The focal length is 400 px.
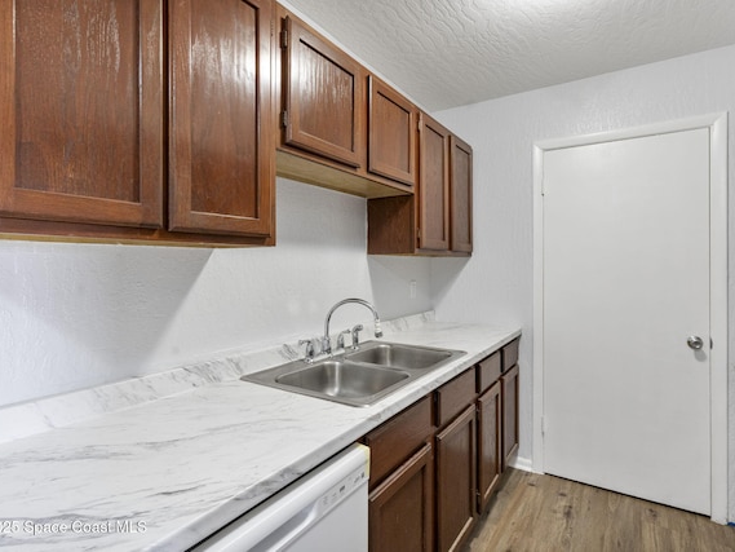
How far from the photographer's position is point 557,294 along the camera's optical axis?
2351 mm

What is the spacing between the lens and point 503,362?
86.2 inches

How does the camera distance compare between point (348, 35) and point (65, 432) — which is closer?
point (65, 432)

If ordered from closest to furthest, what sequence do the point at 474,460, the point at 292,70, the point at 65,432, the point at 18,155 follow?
the point at 18,155 → the point at 65,432 → the point at 292,70 → the point at 474,460

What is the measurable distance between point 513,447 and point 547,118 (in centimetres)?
201

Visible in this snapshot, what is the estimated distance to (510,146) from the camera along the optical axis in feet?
8.21

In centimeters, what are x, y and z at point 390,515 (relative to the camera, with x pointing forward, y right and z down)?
(120, 7, 72)

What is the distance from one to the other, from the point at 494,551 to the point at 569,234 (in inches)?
66.8

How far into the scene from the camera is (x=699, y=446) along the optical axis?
1.98 m

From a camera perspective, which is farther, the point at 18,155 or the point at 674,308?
the point at 674,308

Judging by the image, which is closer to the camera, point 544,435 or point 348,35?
point 348,35

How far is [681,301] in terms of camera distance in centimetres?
200

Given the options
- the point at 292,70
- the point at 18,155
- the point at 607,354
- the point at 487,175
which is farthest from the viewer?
the point at 487,175

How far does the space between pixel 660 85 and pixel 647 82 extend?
67 millimetres

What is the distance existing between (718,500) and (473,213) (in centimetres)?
200

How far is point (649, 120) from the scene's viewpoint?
6.83ft

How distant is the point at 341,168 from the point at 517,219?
1.45m

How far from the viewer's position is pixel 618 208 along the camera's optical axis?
215 centimetres

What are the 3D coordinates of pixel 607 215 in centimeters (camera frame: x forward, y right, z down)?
(218, 135, -34)

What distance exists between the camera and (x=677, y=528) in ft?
6.18

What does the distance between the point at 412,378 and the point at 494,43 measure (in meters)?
1.65

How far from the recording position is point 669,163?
2.02m

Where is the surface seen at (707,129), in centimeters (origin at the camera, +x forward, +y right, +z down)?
(194, 172, -74)
